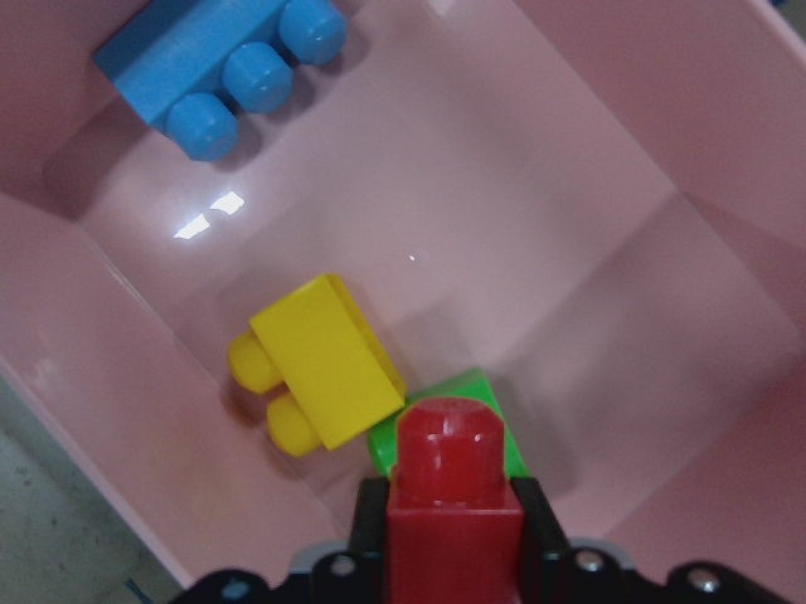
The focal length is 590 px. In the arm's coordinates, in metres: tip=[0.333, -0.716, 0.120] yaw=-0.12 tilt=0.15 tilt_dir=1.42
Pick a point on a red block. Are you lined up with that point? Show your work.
Red block: at (455, 515)
Where the gripper would land: (448, 512)
Offset right in the picture ≈ 0.000 m
Offset up in the picture ≈ 0.008 m
Picture right, in the arm's axes = (cos(yaw), sin(yaw)) = (cos(-0.12), sin(-0.12)) = (0.993, -0.120)
Picture up, in the arm's axes = (-sin(yaw), cos(yaw)) = (0.120, 0.993)
Move = offset right × picture right + offset up × picture up = 0.000 × (0.993, -0.120) + 0.008 × (0.120, 0.993) = (0.001, 0.008) m
New position = tip + move = (0.333, -0.716) + (0.001, 0.008) = (0.334, -0.708) m
Length of the move = √(0.001² + 0.008²) = 0.008 m
Lined up (within 0.02 m)? 0.008 < 0.02, so yes
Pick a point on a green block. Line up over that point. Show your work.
Green block: at (471, 384)
Where the gripper would land: (448, 512)
Offset right in the picture ≈ 0.016 m
Offset up in the picture ≈ 0.026 m
Picture right, in the arm's axes = (cos(yaw), sin(yaw)) = (cos(-0.12), sin(-0.12)) = (0.993, -0.120)
Picture up, in the arm's axes = (-sin(yaw), cos(yaw)) = (0.120, 0.993)
Move = offset right × picture right + offset up × picture up = 0.016 × (0.993, -0.120) + 0.026 × (0.120, 0.993) = (0.019, 0.024) m
New position = tip + move = (0.333, -0.716) + (0.019, 0.024) = (0.352, -0.692) m
Length of the move = √(0.019² + 0.024²) = 0.031 m
Lined up before the move (within 0.02 m)? 0.031 ≥ 0.02, so no
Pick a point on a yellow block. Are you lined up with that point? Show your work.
Yellow block: at (320, 345)
Where the gripper would land: (448, 512)
Offset right in the picture ≈ -0.046 m
Offset up in the picture ≈ 0.044 m
Picture right, in the arm's axes = (cos(yaw), sin(yaw)) = (cos(-0.12), sin(-0.12)) = (0.993, -0.120)
Picture up, in the arm's axes = (-sin(yaw), cos(yaw)) = (0.120, 0.993)
Move = offset right × picture right + offset up × picture up = -0.046 × (0.993, -0.120) + 0.044 × (0.120, 0.993) = (-0.040, 0.049) m
New position = tip + move = (0.333, -0.716) + (-0.040, 0.049) = (0.293, -0.667) m
Length of the move = √((-0.040)² + 0.049²) = 0.063 m
Lined up (within 0.02 m)? 0.063 ≥ 0.02, so no
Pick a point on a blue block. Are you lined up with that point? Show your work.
Blue block: at (194, 53)
Where the gripper would land: (448, 512)
Offset right in the picture ≈ -0.096 m
Offset up in the picture ≈ 0.168 m
Picture right, in the arm's axes = (cos(yaw), sin(yaw)) = (cos(-0.12), sin(-0.12)) = (0.993, -0.120)
Picture up, in the arm's axes = (-sin(yaw), cos(yaw)) = (0.120, 0.993)
Move = offset right × picture right + offset up × picture up = -0.096 × (0.993, -0.120) + 0.168 × (0.120, 0.993) = (-0.075, 0.178) m
New position = tip + move = (0.333, -0.716) + (-0.075, 0.178) = (0.258, -0.538) m
Length of the move = √((-0.075)² + 0.178²) = 0.193 m
Lined up (within 0.02 m)? 0.193 ≥ 0.02, so no
